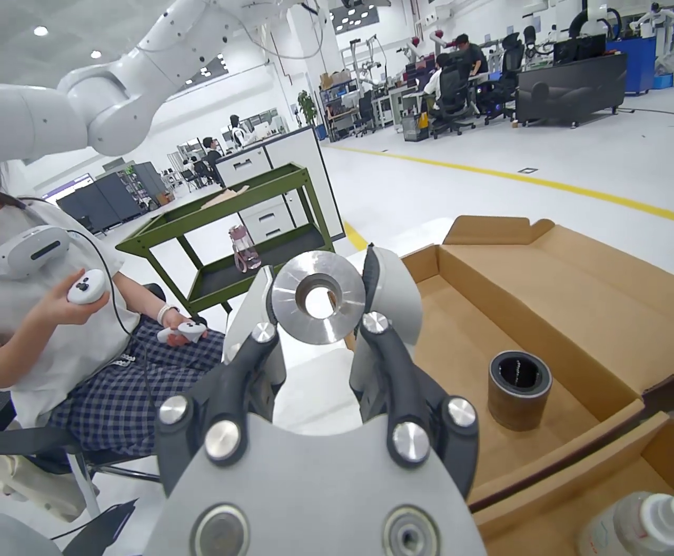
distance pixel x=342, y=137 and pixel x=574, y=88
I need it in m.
approx. 4.30 m
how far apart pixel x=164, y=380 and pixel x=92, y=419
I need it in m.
approx. 0.16 m
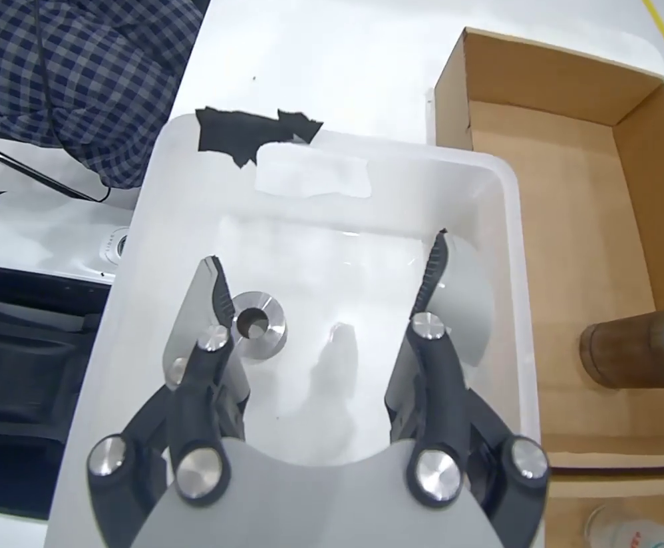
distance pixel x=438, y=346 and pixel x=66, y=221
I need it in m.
approx. 0.61 m
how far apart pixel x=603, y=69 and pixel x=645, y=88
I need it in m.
approx. 0.06 m
